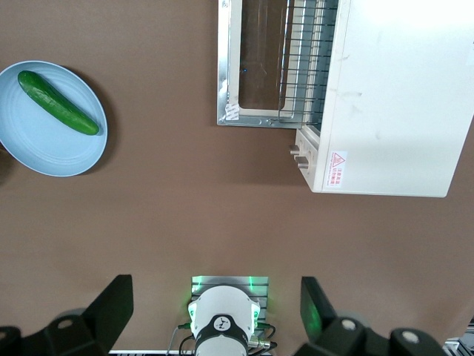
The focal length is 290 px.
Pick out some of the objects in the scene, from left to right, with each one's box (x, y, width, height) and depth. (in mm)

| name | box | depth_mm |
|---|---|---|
| light blue plate | [0, 61, 107, 116] | 584 |
| green cucumber | [18, 70, 81, 65] | 521 |
| white toaster oven | [217, 0, 257, 197] | 367 |

